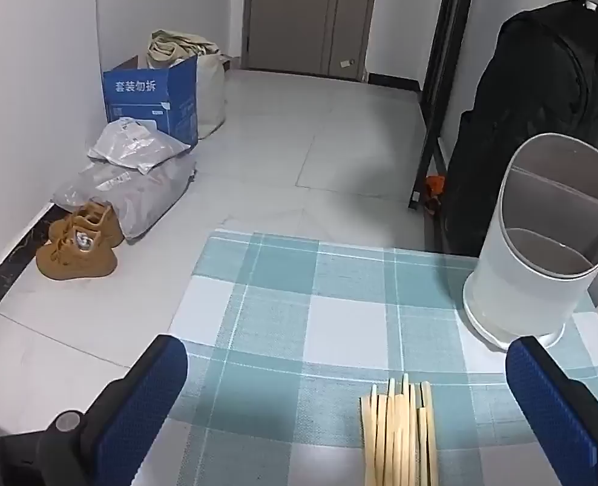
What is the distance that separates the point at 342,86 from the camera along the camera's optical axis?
218.8cm

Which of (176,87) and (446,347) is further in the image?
(176,87)

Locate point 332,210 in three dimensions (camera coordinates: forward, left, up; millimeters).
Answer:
(1169, -105, 102)

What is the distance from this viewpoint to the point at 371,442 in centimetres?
23.7

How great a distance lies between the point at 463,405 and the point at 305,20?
244.2 centimetres

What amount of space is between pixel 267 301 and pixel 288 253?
0.069 metres

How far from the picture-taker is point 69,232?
2.841ft

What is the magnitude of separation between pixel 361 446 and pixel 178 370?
19.2cm

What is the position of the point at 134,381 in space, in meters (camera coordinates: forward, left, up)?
(0.080, 0.041, -0.033)

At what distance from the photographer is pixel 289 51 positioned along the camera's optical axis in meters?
2.281

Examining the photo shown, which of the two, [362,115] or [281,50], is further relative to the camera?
[281,50]

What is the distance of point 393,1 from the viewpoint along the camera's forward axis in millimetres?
1939

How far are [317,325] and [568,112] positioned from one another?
0.395 meters

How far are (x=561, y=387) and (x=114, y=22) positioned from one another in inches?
59.13

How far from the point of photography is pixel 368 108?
1.911 m

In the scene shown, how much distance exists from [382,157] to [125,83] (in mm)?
1032

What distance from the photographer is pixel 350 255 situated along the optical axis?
0.393 m

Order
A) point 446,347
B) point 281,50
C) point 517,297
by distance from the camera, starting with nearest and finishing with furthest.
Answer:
point 517,297 < point 446,347 < point 281,50

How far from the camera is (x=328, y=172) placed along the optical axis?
134.9 centimetres

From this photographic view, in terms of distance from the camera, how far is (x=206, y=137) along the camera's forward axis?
152.9 centimetres

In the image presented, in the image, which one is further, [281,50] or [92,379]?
[281,50]

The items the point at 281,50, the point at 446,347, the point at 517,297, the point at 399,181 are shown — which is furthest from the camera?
the point at 281,50

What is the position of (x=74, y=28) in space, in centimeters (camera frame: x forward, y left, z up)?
(87.4, 73.2, 65.5)
